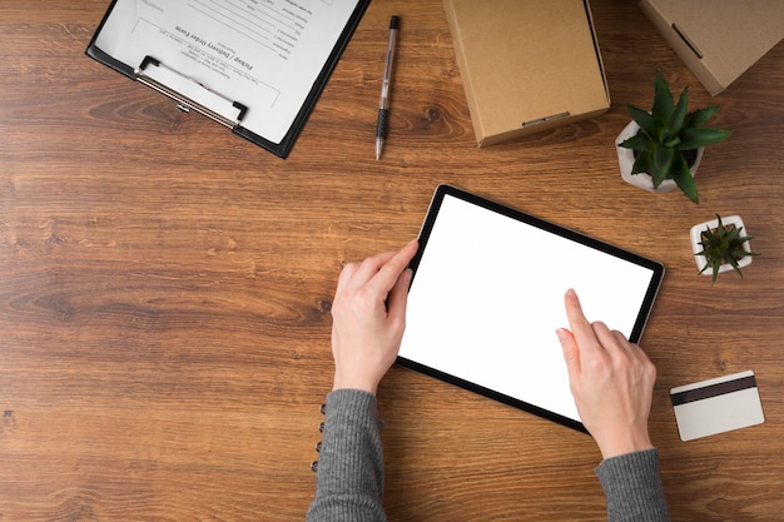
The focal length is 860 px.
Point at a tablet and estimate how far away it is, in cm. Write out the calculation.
Pixel: (512, 301)
Edges: (410, 293), (650, 308)
Apparent size = sqrt((650 - 410)^2 + (308 - 293)^2) = 240 px
Actual size: about 23.9 cm
Depth = focal length * actual size / apparent size = 860 * 23.9 / 240 = 85.6 cm
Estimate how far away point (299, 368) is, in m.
0.866
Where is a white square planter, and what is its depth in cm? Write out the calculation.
Pixel: (699, 245)
Edges: (691, 247), (748, 242)
Apparent size = sqrt((748 - 691)^2 + (247 - 242)^2) = 57 px
Actual size: about 5.6 cm
Depth = focal length * actual size / apparent size = 860 * 5.6 / 57 = 84.5 cm
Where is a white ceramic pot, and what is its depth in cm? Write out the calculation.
Pixel: (643, 177)
Edges: (615, 149), (693, 175)
Apparent size = sqrt((693 - 615)^2 + (175 - 149)^2) = 82 px
Actual size: about 8.1 cm
Depth = focal length * actual size / apparent size = 860 * 8.1 / 82 = 85.0 cm
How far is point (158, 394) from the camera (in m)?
0.867
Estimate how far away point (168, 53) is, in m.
0.878
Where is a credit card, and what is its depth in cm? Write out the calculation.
Pixel: (716, 406)
Edges: (675, 414), (758, 396)
Apparent size = sqrt((758 - 675)^2 + (414 - 396)^2) = 85 px
Actual size: about 8.4 cm
Depth = focal length * actual size / apparent size = 860 * 8.4 / 85 = 85.0 cm
